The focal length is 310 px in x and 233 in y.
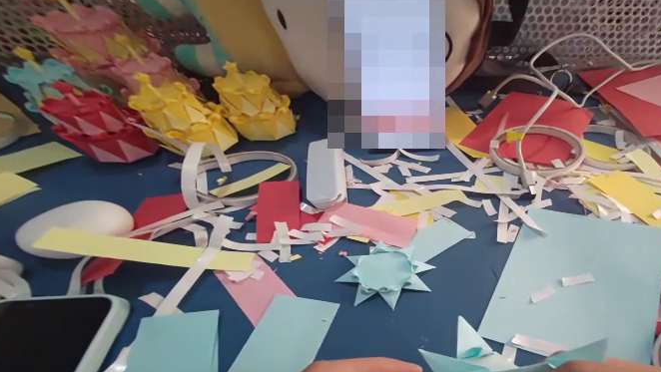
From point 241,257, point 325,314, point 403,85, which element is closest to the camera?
point 325,314

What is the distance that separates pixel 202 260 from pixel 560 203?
11.10 inches

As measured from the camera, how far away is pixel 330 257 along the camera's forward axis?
23.7 centimetres

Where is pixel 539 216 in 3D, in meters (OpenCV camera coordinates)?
(0.163, 0.025, 0.221)

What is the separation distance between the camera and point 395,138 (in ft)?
0.980

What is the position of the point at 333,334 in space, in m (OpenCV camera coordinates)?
(-0.003, 0.119, 0.184)

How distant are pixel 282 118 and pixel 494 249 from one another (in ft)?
0.845

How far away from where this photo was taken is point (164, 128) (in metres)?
0.343

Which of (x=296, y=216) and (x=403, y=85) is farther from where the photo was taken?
(x=403, y=85)

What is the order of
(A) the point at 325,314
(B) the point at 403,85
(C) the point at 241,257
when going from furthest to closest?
1. (B) the point at 403,85
2. (C) the point at 241,257
3. (A) the point at 325,314

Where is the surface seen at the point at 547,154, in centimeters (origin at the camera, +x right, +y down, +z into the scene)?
(20.3, -4.9, 27.9)

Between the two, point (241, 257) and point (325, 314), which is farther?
point (241, 257)

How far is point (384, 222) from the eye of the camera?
248 mm

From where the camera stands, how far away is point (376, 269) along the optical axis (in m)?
0.207

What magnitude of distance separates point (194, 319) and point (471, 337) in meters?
0.175

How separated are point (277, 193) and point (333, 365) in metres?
0.209

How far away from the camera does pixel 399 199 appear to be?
270mm

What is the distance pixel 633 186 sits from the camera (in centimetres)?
22.5

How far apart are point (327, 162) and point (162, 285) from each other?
0.544 ft

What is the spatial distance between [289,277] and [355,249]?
0.052 m

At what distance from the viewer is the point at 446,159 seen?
12.02 inches

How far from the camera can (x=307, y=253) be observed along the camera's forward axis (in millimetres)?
245
